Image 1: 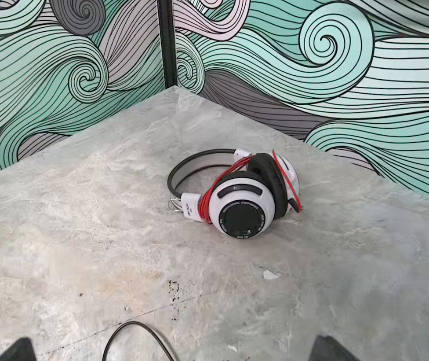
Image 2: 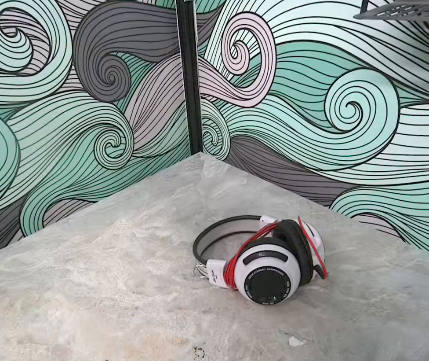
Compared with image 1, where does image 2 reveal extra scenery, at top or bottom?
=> Top.
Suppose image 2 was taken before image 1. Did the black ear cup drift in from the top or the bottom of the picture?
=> The bottom.
